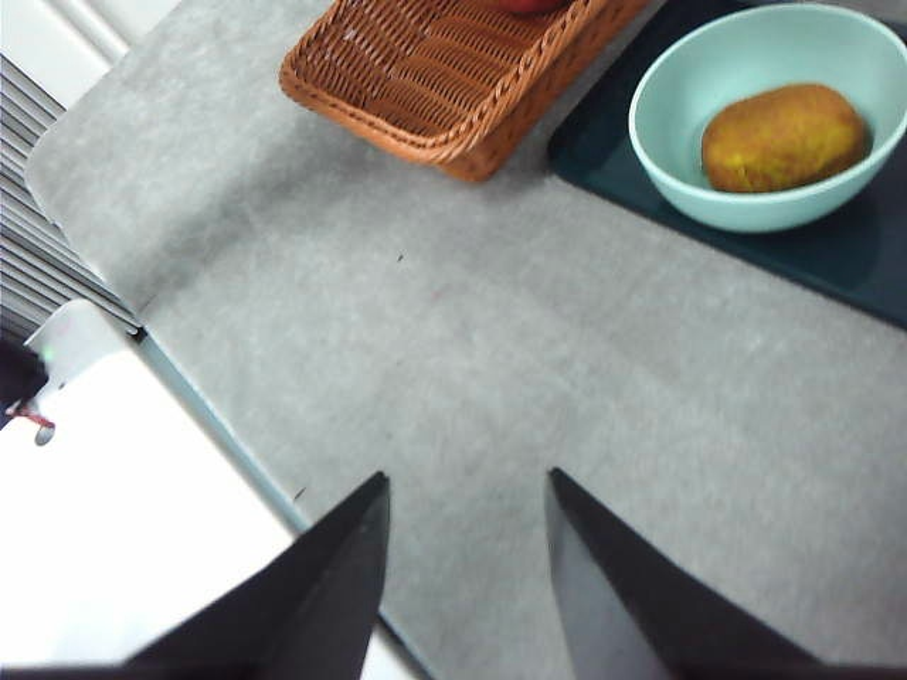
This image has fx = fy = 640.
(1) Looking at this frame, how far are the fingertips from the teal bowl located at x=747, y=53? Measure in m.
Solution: About 0.314 metres.
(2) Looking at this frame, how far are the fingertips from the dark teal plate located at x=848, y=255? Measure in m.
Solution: About 0.263 metres.
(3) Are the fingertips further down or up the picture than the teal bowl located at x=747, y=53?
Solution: Down.
